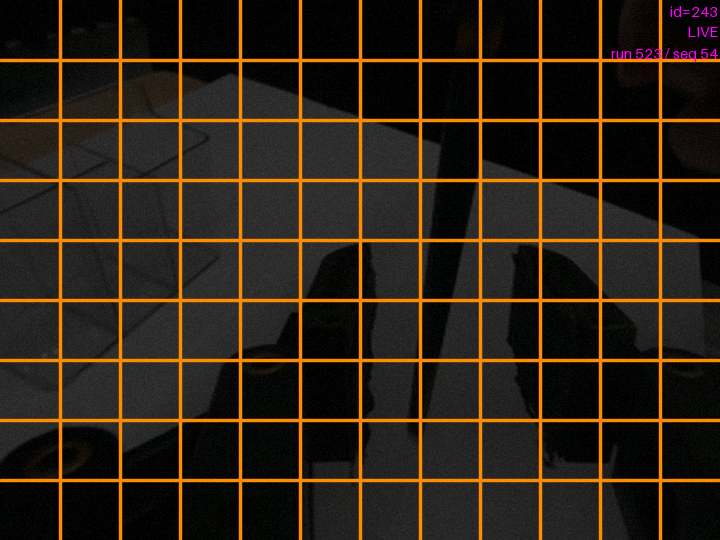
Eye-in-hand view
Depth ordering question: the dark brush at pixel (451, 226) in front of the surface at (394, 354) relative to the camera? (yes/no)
Yes
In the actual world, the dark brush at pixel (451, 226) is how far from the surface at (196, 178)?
22.8 centimetres
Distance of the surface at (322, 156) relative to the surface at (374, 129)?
8.0 centimetres
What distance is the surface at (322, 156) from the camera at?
44.2 centimetres
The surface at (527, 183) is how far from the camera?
44.9 centimetres
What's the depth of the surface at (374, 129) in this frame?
49.2 centimetres
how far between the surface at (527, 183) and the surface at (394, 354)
25.0 centimetres
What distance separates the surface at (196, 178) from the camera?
28.0 centimetres
